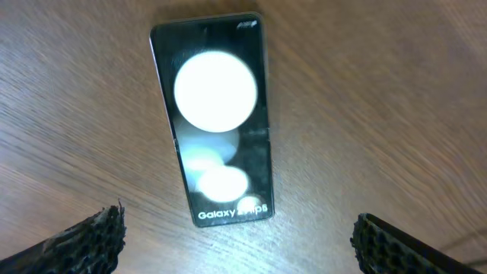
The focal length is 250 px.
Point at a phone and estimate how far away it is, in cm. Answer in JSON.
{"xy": [208, 49], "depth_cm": 16.1}
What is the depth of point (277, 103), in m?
0.190
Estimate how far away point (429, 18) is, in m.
0.173
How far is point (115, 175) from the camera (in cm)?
20.3
